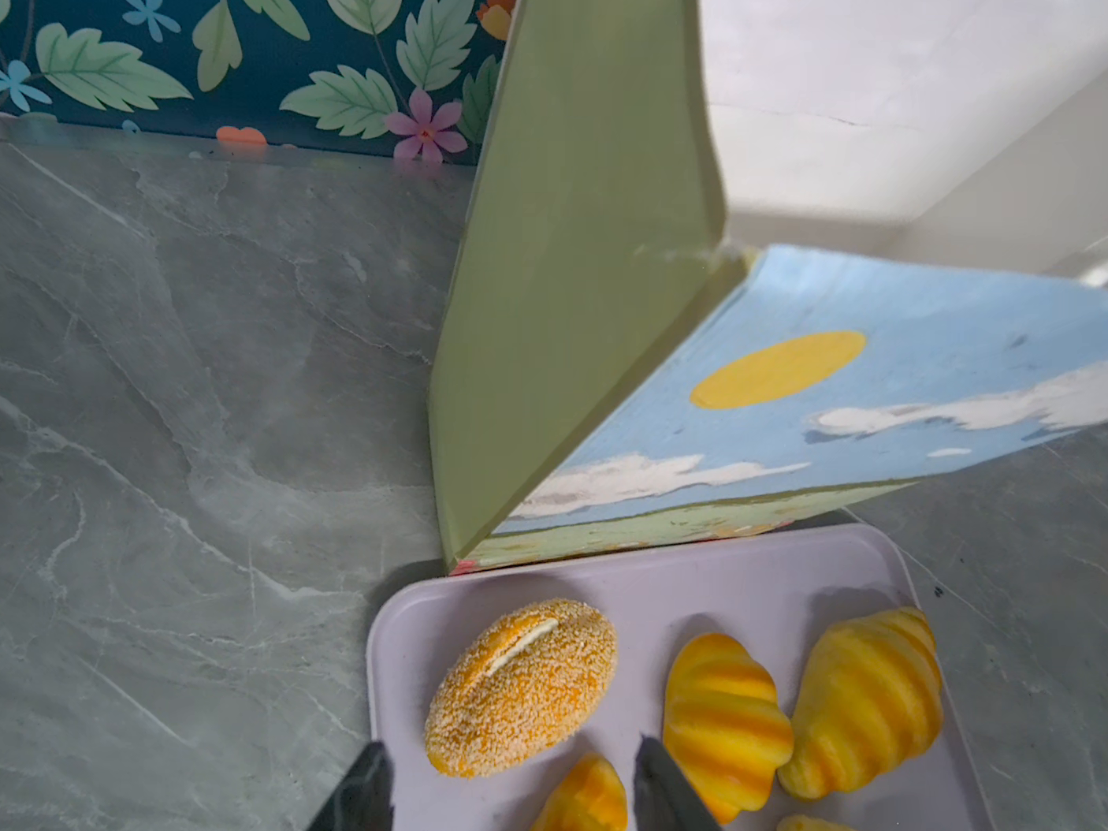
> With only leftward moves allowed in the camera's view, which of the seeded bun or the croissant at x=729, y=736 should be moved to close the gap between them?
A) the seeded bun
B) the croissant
B
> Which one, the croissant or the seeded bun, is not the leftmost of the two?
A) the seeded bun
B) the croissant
B
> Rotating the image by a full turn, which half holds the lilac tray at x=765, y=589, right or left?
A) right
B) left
A
